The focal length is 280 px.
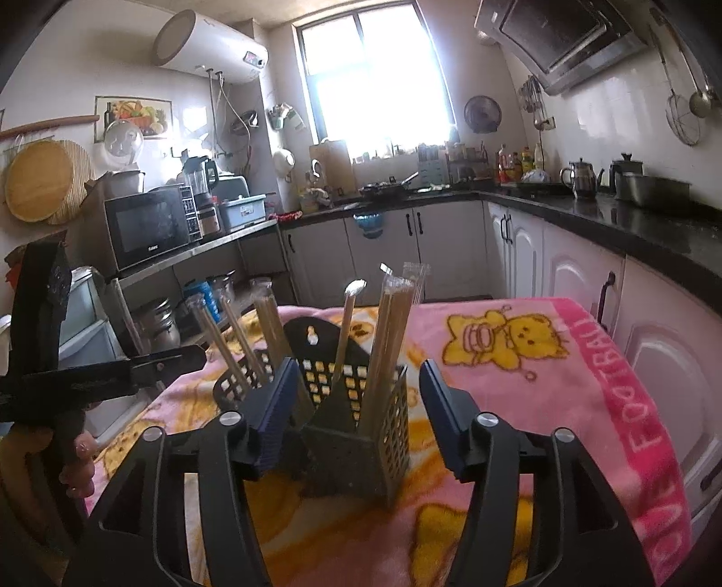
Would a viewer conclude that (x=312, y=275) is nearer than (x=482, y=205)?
No

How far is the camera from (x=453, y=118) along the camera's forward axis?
1691 millimetres

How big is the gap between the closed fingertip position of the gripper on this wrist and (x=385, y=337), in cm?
6.6

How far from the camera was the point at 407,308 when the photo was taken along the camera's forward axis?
19.3 centimetres

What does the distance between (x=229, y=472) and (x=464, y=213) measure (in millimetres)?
1600

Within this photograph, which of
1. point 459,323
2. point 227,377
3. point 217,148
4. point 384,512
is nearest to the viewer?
point 384,512

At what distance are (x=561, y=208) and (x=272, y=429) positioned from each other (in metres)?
0.719

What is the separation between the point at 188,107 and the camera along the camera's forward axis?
4.086ft

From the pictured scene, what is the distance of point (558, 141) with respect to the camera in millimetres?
1125

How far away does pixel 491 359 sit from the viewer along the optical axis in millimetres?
369

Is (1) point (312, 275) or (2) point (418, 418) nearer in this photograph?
(2) point (418, 418)

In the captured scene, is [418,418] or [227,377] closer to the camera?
[227,377]

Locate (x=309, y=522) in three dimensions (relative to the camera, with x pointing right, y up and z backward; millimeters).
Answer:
(-46, -212, -194)

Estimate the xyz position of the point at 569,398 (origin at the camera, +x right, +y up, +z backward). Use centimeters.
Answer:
(26.0, -12.5, -25.1)

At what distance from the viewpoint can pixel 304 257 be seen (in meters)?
1.761

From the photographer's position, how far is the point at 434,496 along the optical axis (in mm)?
201

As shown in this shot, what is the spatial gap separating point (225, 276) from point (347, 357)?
1252 millimetres

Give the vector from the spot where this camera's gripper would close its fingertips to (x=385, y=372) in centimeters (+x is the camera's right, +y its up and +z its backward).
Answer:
(1.9, -1.9, -6.8)

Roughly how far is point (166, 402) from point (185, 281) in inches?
46.45

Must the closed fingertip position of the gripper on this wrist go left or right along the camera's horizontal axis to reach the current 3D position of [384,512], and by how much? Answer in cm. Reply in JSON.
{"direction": "right", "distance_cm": 2.2}

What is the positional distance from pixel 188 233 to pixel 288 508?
1.147 metres

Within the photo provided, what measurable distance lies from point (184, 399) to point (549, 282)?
0.931 m

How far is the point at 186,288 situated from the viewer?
1069mm

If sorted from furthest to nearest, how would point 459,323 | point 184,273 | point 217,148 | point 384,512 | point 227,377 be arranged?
point 217,148
point 184,273
point 459,323
point 227,377
point 384,512

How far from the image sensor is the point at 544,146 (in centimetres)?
131.2

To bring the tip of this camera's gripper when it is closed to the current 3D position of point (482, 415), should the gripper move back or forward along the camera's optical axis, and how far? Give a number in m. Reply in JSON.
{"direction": "back", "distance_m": 0.053}

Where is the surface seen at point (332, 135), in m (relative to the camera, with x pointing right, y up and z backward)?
(-0.217, 1.341, -2.012)
